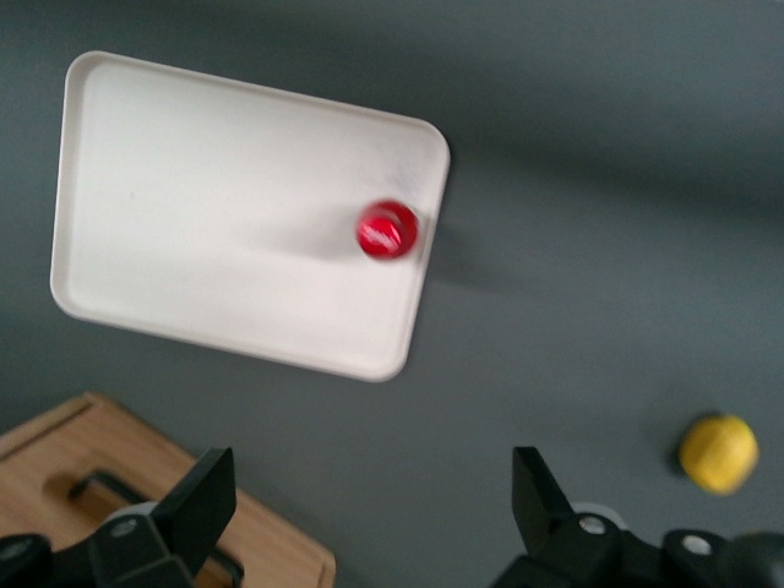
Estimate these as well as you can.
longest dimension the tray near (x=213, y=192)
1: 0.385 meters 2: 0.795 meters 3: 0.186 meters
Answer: 1
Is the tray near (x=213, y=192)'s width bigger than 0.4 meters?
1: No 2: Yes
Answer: 1
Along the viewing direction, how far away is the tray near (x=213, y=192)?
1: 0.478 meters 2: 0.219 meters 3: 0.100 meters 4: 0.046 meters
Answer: 1
